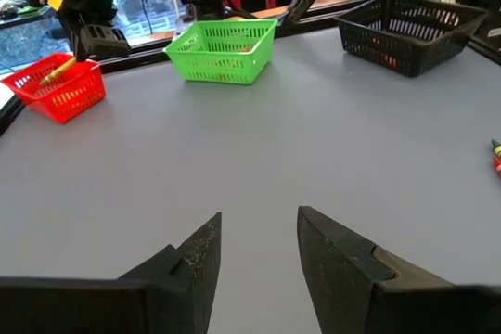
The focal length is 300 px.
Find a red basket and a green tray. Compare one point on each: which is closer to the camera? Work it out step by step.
Red basket: pixel (60, 98), depth ≈ 44.8 cm
Green tray: pixel (219, 43), depth ≈ 53.1 cm
Comparison: 44.8 < 53.1
Closer to the camera: red basket
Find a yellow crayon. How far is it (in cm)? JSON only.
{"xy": [67, 65], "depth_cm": 52.2}
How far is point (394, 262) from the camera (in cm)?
6.5
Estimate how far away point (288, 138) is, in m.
0.35
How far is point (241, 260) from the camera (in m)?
0.25
